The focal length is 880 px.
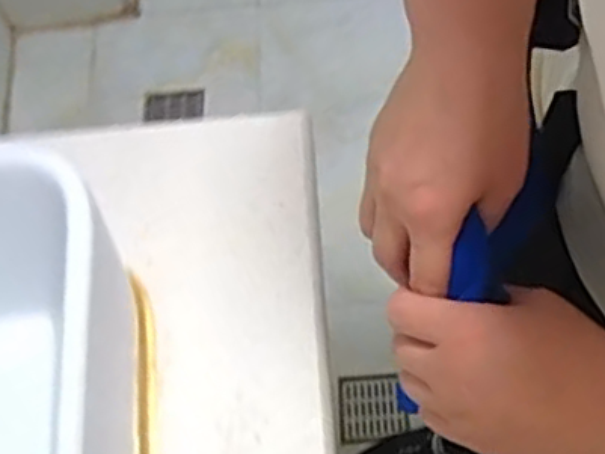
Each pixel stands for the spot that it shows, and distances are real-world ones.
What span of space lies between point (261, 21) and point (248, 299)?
120.0 centimetres

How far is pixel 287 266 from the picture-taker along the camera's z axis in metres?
0.57

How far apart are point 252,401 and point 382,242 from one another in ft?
0.53

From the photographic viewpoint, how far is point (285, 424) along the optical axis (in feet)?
1.70

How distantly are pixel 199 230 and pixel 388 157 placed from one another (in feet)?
0.73

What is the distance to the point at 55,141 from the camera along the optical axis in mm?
625

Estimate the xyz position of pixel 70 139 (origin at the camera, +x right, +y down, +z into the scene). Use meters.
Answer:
(-0.157, -0.059, 0.620)

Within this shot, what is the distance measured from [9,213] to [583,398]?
309 millimetres

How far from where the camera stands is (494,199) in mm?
394

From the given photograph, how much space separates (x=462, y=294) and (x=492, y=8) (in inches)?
4.98

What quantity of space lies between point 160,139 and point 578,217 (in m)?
0.29

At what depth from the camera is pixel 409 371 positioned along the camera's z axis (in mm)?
399

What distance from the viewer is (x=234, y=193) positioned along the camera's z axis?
0.60 metres

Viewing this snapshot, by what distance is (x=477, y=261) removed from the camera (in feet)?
1.31

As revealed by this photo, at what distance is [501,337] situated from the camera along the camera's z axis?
358 millimetres

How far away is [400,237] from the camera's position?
1.351 ft

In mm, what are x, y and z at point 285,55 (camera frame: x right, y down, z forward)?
(-28, -314, 1642)

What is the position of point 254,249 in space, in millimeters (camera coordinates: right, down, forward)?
(-30, 15, 574)
